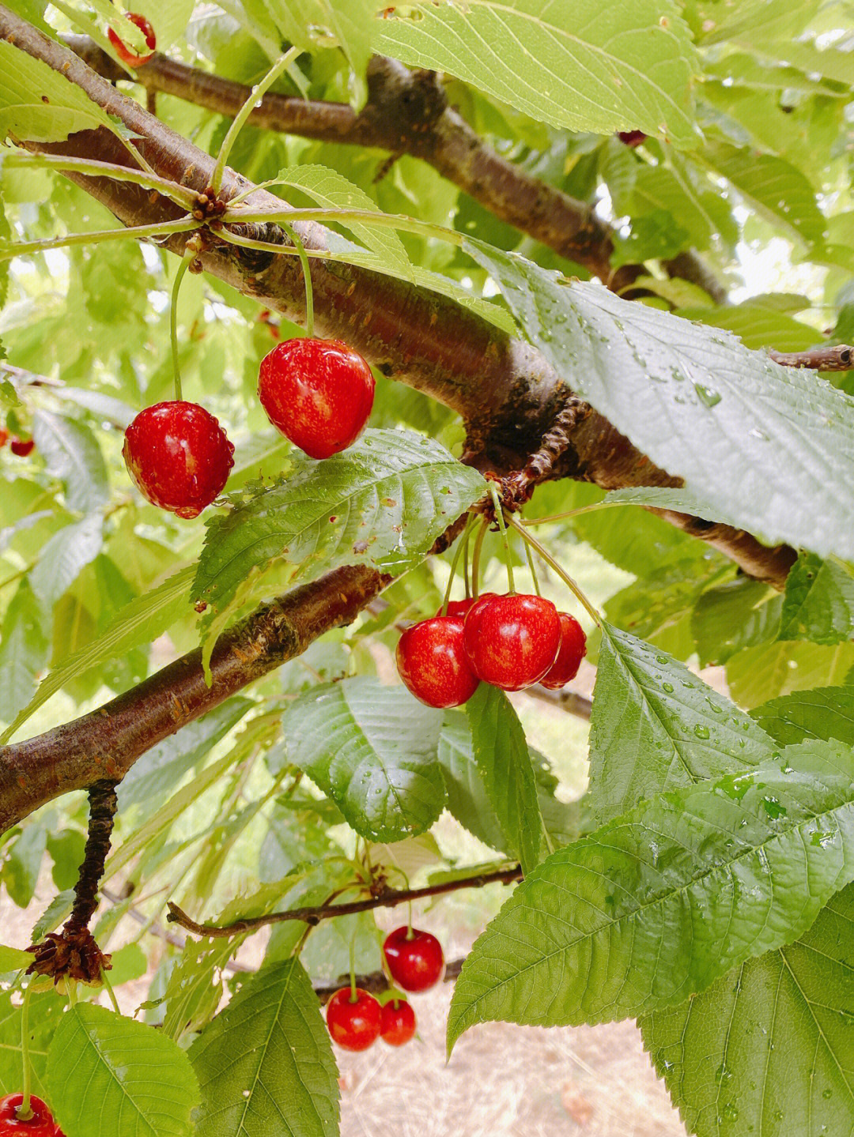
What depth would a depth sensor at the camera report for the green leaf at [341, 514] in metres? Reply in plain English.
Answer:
In this image, the depth of the green leaf at [341, 514] is roughly 0.194 m.
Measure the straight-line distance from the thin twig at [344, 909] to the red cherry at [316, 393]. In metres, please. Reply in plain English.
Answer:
The thin twig at [344, 909] and the red cherry at [316, 393] are 0.166 m apart.
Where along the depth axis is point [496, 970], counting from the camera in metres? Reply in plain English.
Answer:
Relative to the camera, point [496, 970] sits at a depth of 0.183 m.
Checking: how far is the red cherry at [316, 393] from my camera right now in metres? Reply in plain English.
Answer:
The red cherry at [316, 393] lies at roughly 0.193 m from the camera.
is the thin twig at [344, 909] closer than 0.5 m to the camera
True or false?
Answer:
True.
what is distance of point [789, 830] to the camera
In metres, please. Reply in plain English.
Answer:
Seen from the camera, point [789, 830] lies at a depth of 0.180 m.
